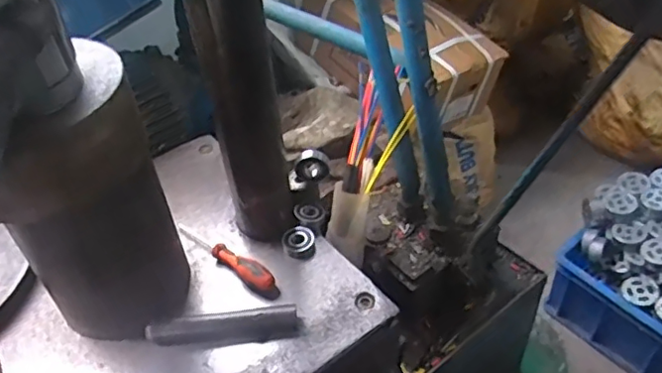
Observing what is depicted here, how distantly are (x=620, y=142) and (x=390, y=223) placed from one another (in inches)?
31.22

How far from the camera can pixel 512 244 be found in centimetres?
130.7

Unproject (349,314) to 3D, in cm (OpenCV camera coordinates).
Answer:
(1.8, 12.6, 57.6)

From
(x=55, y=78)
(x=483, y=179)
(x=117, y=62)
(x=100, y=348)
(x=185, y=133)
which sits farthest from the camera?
(x=483, y=179)

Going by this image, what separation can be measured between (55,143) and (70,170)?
0.077ft

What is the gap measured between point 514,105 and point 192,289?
107.7cm

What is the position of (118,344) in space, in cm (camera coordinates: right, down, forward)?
(-20.4, 15.2, 56.5)

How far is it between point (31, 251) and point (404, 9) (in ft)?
1.315

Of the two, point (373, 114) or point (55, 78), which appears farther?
point (373, 114)

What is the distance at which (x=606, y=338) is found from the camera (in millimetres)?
1023

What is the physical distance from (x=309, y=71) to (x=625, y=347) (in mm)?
761

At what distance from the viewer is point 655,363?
0.966 metres

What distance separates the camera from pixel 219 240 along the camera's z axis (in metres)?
0.660

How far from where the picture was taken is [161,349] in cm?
55.6

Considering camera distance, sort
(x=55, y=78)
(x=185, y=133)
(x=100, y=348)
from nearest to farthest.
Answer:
(x=55, y=78)
(x=100, y=348)
(x=185, y=133)

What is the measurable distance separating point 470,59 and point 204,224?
2.156 ft

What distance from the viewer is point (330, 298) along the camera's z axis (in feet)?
1.945

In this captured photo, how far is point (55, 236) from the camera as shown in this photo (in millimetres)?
487

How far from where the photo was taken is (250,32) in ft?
1.655

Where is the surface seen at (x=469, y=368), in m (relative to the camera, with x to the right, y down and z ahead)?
(0.216, 0.284, 0.917)

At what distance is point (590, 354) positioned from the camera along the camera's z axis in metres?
1.021

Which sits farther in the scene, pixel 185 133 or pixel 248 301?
pixel 185 133
